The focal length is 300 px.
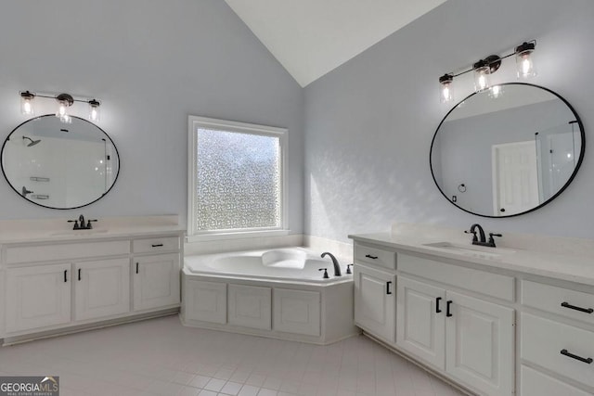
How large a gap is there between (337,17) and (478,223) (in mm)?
2261

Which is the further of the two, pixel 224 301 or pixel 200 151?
pixel 200 151

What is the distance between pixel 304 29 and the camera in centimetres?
320

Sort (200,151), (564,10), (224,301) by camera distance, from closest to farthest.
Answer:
1. (564,10)
2. (224,301)
3. (200,151)

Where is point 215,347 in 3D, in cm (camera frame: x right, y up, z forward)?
(-62, -114, 226)

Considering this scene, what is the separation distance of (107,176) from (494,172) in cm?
334

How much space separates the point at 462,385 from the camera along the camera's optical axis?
1.67 metres

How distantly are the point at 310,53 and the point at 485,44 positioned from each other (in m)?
1.92

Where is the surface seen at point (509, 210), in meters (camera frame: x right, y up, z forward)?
(1.38, -0.08, 1.94)

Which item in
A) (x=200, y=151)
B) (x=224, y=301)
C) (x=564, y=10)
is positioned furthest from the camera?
(x=200, y=151)

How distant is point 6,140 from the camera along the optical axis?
2.57 meters

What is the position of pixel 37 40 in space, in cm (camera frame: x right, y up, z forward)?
(-233, 142, 267)

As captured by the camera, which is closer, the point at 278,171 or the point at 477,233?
the point at 477,233

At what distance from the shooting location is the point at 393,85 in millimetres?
2764

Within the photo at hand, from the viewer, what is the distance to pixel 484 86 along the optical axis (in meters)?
2.03

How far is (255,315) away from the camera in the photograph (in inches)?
96.3

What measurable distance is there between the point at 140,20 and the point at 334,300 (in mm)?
3342

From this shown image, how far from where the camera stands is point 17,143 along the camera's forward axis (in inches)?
103

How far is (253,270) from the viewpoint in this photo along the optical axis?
3.30 meters

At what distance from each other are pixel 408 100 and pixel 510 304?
5.95 feet

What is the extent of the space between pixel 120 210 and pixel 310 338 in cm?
223

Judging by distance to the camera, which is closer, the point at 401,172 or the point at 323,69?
the point at 401,172

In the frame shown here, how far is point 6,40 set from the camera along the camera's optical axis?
2.57 meters
